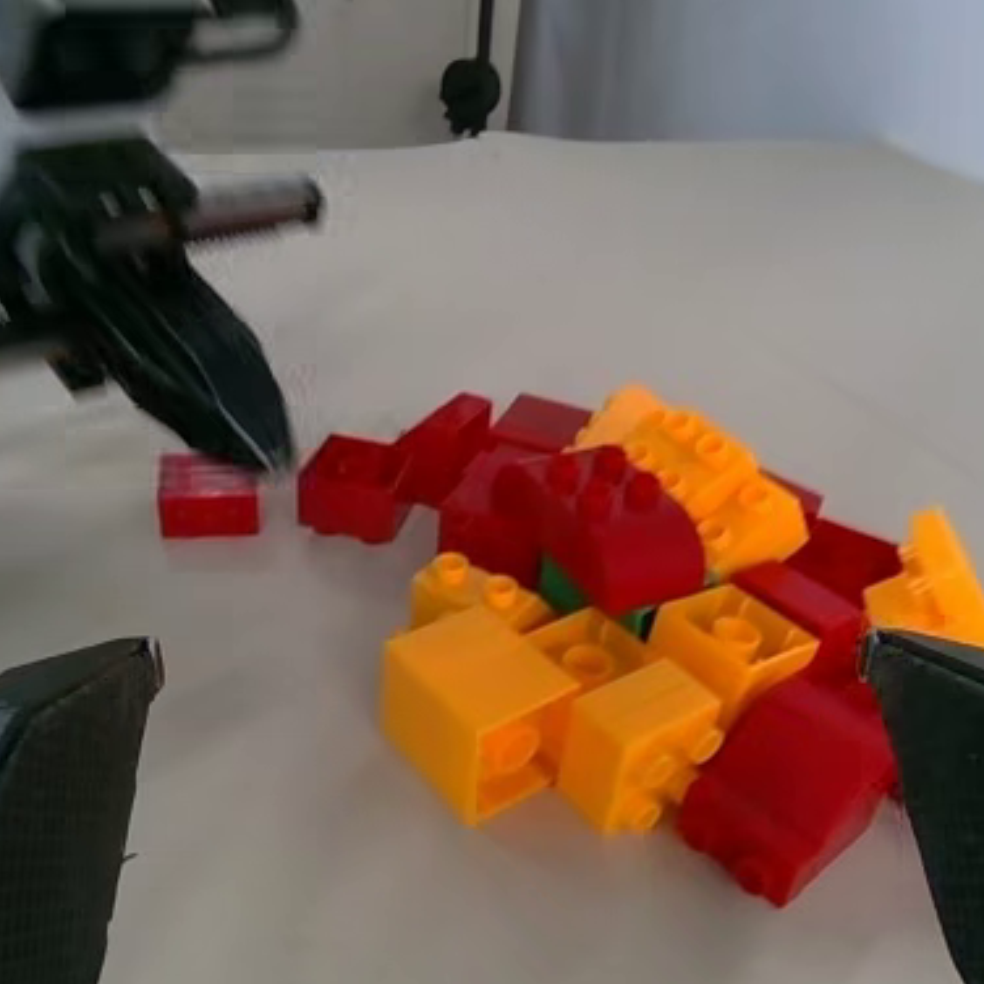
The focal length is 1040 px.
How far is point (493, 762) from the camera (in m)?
0.23
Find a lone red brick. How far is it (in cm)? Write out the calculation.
Location: (208, 493)
Endpoints: (158, 497), (260, 497)
Span in the image = 260 - 158 = 102 px
Physical span ≈ 3.0 cm
Distance = focal length × physical span / span in the image = 1040 × 3.0 / 102 = 30.6 cm
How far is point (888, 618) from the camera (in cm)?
26.5
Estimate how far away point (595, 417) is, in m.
0.35
